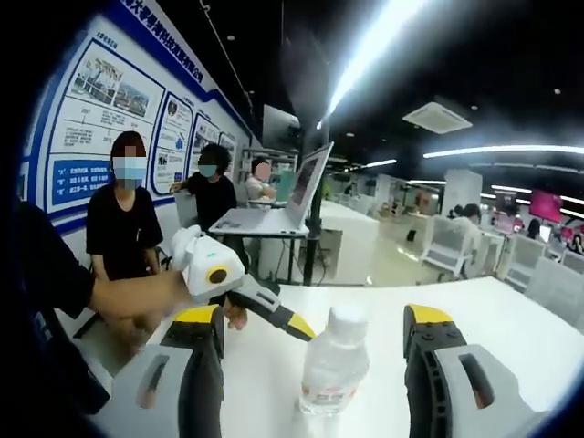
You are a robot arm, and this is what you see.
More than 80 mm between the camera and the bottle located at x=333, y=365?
yes
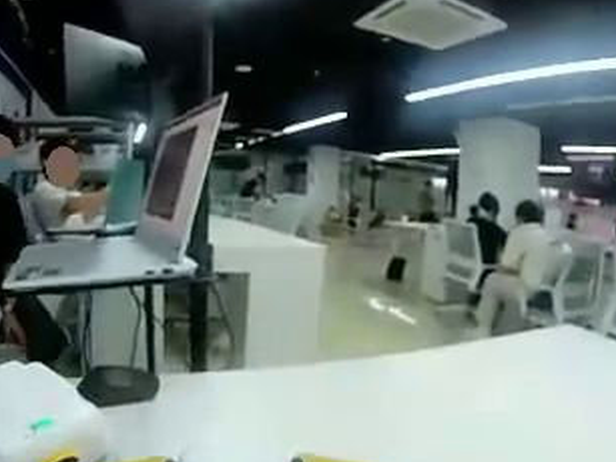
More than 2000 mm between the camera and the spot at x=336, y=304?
yes
